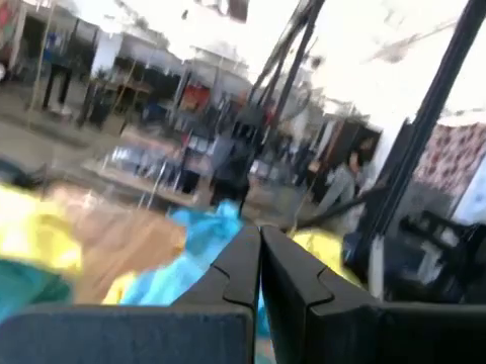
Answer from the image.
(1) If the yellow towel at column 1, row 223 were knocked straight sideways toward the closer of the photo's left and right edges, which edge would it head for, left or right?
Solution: left
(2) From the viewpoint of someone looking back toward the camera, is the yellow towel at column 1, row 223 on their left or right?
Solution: right
